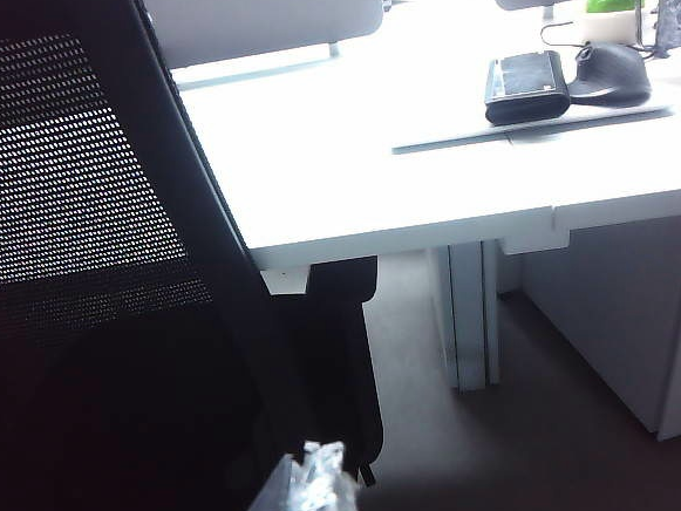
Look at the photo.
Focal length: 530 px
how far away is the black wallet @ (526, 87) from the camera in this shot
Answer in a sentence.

It's roughly 59.3 centimeters from the lens.

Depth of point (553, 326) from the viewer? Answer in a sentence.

I'd say 147.2 centimeters.

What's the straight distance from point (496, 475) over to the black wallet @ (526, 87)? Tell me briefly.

approx 86.5 centimeters

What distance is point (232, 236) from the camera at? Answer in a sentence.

The camera is 39.3 centimeters from point (232, 236).

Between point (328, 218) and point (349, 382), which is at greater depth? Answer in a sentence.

My answer is point (349, 382).

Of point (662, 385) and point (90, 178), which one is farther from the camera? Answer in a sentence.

The more distant is point (662, 385).

